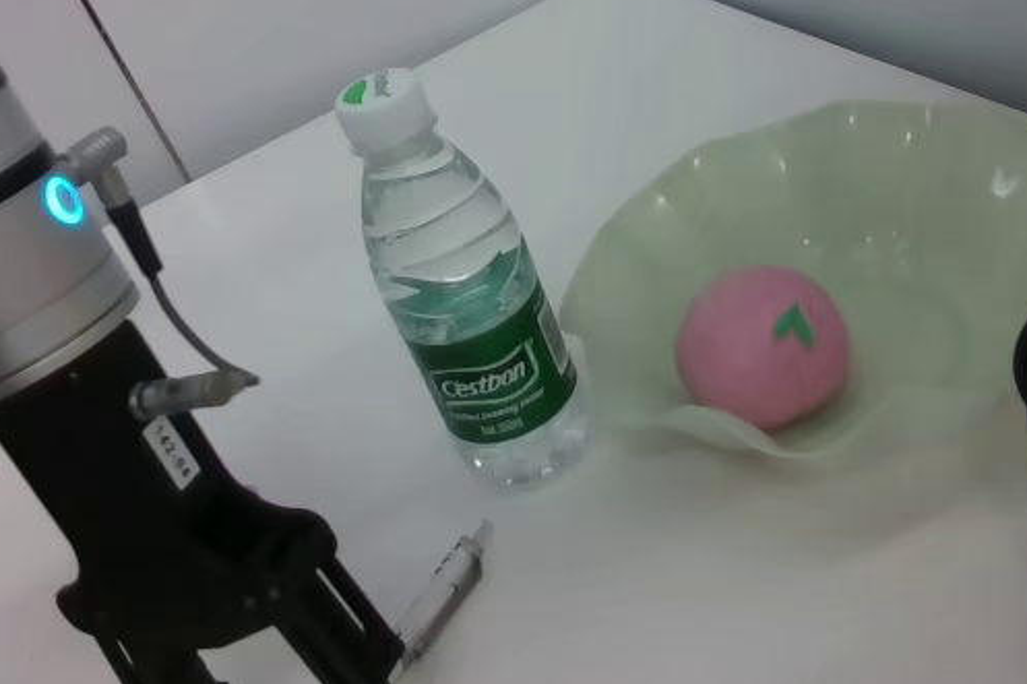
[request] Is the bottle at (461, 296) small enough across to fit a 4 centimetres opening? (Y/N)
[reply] N
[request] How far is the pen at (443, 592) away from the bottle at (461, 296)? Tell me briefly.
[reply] About 11.2 centimetres, straight-line.
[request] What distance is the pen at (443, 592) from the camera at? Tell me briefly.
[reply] Close to 47.2 centimetres.
